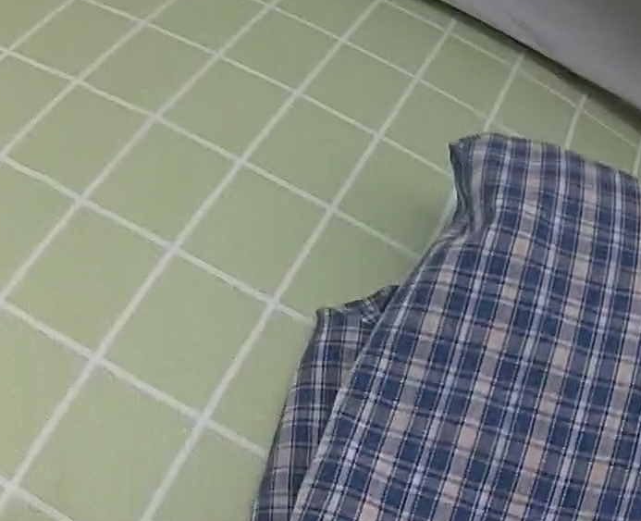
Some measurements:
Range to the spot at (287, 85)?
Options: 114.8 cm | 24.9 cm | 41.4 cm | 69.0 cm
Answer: 24.9 cm
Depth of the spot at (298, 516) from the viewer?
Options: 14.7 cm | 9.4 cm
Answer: 14.7 cm
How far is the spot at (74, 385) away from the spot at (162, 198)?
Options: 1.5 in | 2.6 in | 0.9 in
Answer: 2.6 in
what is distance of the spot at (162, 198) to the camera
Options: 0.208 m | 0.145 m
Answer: 0.208 m
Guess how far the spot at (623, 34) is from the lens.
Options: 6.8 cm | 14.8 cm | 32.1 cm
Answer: 32.1 cm
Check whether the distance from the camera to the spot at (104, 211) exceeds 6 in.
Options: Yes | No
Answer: Yes
